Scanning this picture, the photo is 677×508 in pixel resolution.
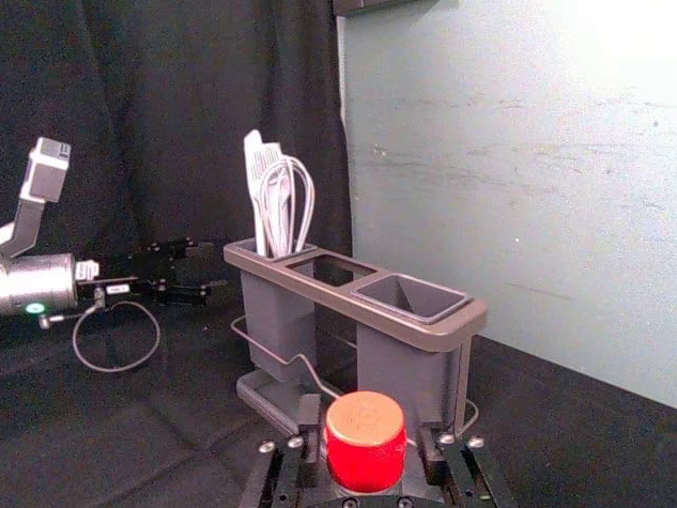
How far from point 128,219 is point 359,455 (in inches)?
33.90

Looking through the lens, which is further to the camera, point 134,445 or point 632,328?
point 632,328

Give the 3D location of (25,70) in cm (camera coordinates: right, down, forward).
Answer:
(-52.1, -30.7, 69.5)

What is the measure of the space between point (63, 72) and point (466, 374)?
0.817 metres

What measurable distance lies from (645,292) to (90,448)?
757 mm

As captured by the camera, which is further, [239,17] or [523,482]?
[239,17]

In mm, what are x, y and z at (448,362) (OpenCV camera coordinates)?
(68, 66, 258)

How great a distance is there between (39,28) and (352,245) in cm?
75.4

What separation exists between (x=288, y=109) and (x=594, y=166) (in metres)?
0.609

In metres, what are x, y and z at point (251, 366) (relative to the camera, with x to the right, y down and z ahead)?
(-0.099, 0.128, 0.479)

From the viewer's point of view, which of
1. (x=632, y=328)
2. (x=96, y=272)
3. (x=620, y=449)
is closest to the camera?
(x=620, y=449)

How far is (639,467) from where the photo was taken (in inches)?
13.21

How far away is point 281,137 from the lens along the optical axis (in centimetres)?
94.8

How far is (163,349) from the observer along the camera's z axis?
0.520 m

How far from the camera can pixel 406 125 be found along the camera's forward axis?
884 mm

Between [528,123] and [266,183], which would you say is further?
[528,123]

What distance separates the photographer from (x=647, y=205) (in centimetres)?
61.7

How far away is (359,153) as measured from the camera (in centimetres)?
99.9

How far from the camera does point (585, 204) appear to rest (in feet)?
2.221

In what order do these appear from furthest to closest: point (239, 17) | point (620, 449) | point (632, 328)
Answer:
point (239, 17) → point (632, 328) → point (620, 449)

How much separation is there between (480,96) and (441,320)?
2.092 ft

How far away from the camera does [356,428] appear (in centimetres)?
12.6

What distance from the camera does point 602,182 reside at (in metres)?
0.652
